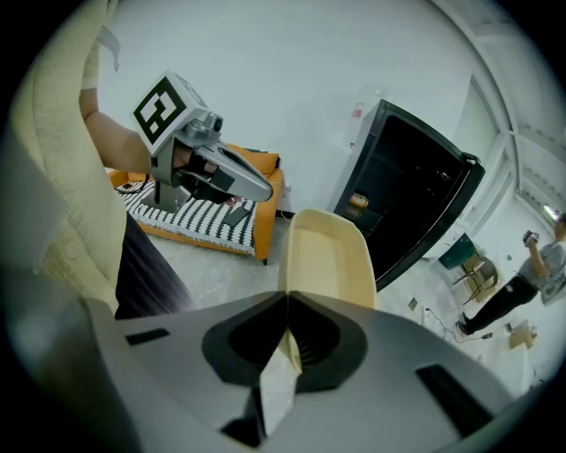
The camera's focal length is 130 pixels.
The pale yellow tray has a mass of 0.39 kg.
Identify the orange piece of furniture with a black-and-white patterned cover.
A sofa
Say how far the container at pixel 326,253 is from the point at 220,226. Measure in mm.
roughly 667 millimeters
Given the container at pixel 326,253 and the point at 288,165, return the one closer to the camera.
The container at pixel 326,253, it seems.
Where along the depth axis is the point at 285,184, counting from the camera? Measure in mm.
Around 1168 millimeters.
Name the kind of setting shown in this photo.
An indoor room with white walls
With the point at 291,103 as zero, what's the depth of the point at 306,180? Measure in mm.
by 400 millimeters
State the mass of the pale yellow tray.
0.39 kg
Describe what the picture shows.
A wide-angle view from a gripper holding a pale yellow tray, with a person holding another gripper device, an orange sofa, an open dark fridge-like cabinet and another person in the background.
